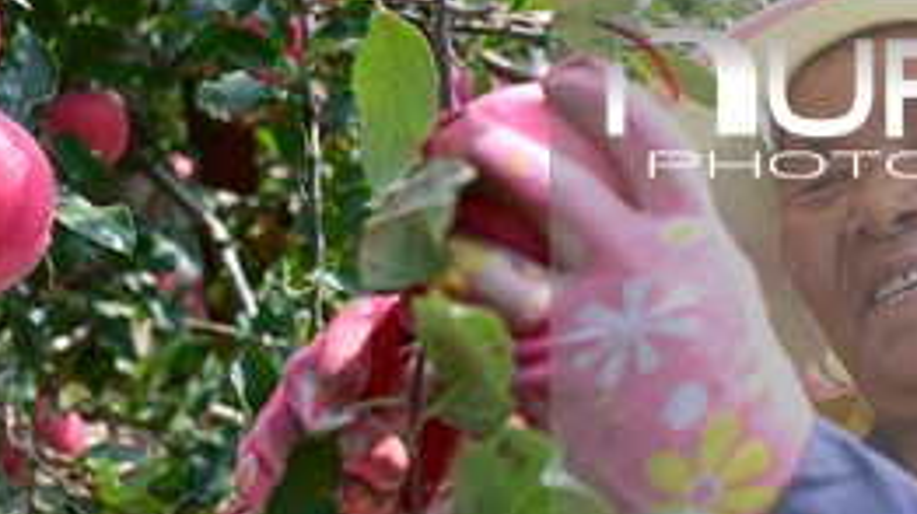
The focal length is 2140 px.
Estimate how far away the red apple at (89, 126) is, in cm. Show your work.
Opposite edges: (43, 123), (130, 123)
True size ≈ 7.2 cm
Size in pixels = 130 - 43 = 87 px
Distance from the camera = focal length × true size / size in pixels = 2140 × 7.2 / 87 = 177.1 cm
